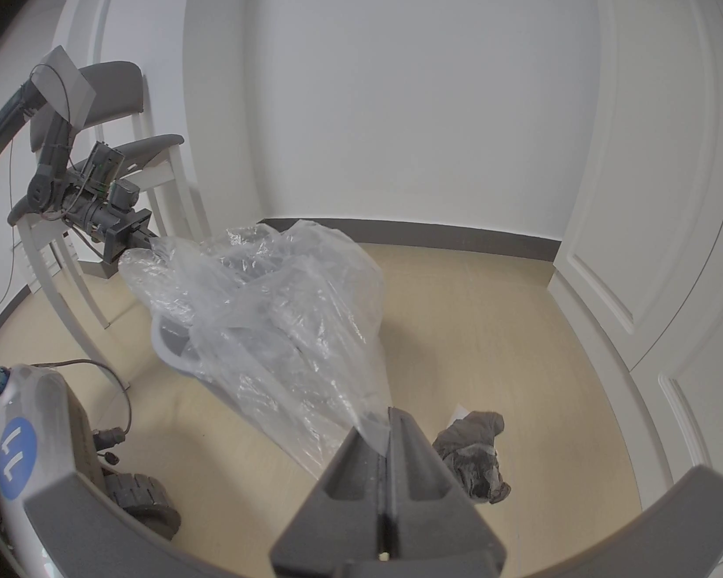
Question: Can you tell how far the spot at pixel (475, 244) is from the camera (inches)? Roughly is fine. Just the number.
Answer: 30

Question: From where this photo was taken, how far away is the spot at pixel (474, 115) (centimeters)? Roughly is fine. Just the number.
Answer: 54

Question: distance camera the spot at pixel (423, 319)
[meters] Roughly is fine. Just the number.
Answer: 0.52

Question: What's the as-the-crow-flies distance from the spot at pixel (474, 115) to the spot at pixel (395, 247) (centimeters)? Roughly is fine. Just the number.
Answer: 52

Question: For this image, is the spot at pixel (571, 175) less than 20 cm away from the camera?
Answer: no

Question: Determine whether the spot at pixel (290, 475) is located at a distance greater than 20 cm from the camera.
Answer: yes

